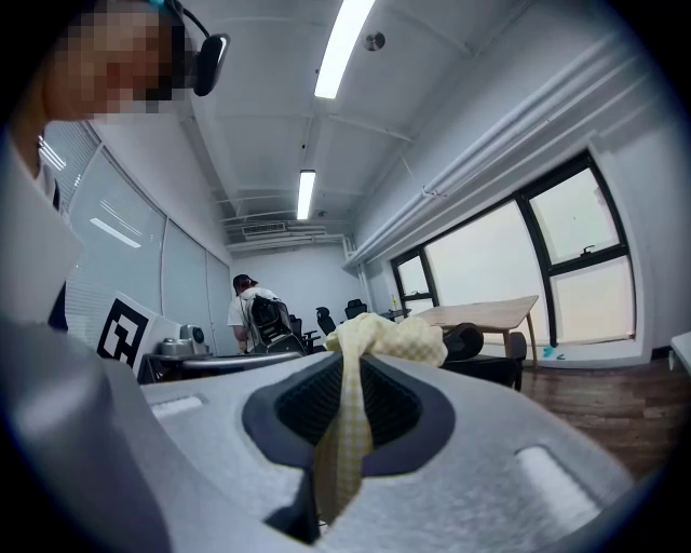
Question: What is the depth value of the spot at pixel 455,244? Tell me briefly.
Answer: Roughly 2.29 m from the viewpoint.

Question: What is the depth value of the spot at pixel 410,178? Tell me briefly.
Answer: Roughly 2.32 m from the viewpoint.

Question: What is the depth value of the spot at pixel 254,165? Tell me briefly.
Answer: Roughly 2.37 m from the viewpoint.

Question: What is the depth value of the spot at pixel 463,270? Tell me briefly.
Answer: Roughly 2.22 m from the viewpoint.

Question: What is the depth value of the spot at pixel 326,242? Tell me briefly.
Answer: Roughly 4.62 m from the viewpoint.

